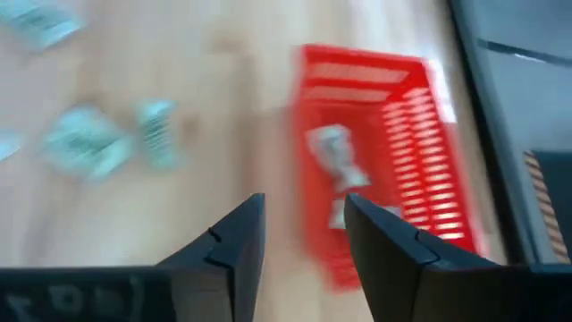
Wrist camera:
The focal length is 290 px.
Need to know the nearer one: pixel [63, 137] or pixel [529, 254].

pixel [63, 137]

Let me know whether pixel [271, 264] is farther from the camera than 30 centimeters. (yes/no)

no

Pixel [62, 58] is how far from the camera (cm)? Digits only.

19.7

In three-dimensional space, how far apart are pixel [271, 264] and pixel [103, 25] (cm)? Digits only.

21.2

